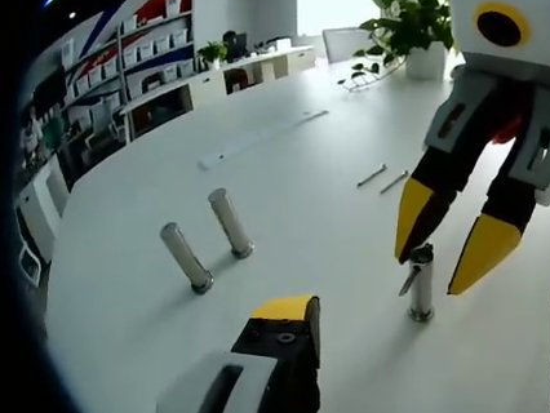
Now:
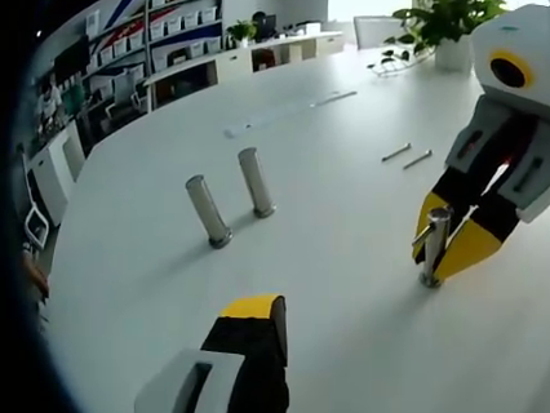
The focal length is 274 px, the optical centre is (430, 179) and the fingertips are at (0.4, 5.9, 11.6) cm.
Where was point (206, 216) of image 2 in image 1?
[184, 262]
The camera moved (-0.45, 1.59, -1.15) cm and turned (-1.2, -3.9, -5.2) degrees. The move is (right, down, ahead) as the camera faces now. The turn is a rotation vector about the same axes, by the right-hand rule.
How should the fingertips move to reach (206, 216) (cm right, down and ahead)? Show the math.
Match in image 1: (184, 262)
Lens distortion: too large to triangulate
Depth by eye: about 17.0 cm
Right of the camera: about -18.7 cm
Down from the camera: about 3.0 cm
Offset = (right, down, depth) - fingertips = (-18.7, 3.0, 17.0) - (0.4, 5.9, 11.6) = (-19.1, -2.9, 5.4) cm
Between the fingers? no
